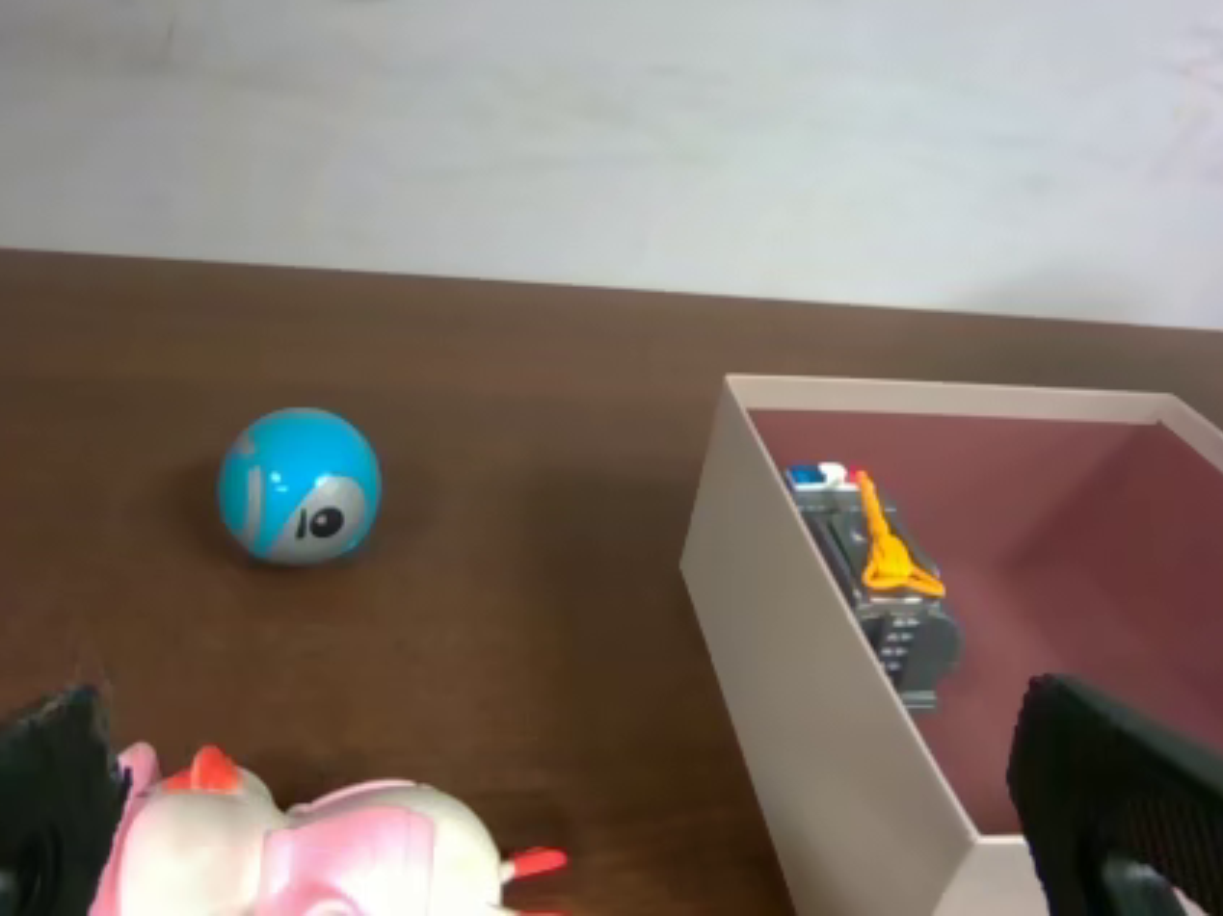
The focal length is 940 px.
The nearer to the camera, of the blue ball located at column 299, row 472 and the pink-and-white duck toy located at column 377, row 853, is the pink-and-white duck toy.
